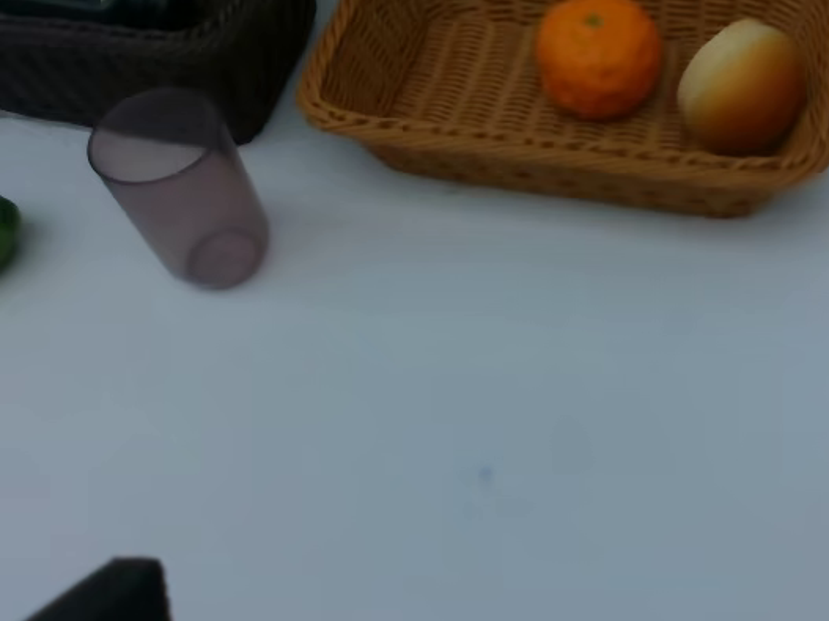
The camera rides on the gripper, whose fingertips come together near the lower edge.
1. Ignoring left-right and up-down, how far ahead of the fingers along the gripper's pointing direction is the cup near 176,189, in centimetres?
37.1 cm
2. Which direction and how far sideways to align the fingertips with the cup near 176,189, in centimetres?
Left 16.4 cm
